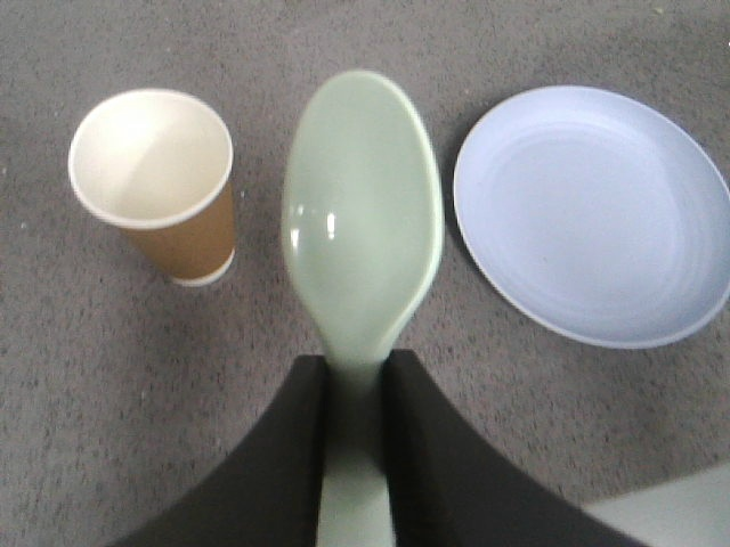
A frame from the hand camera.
Query: Estimate depth: the point at (235, 312). I need it in inches. Answer in a sentence.
Result: It's roughly 16.1 inches from the lens.
Query: Estimate depth: the point at (62, 434). I need it in inches. Answer in a sentence.
Result: It's roughly 14.4 inches from the lens.
Query: Estimate depth: the point at (38, 396). I need it in inches. Answer in a sentence.
Result: It's roughly 14.8 inches from the lens.
Query: Estimate depth: the point at (455, 202). I need it in inches. Answer in a sentence.
Result: It's roughly 16.8 inches from the lens.
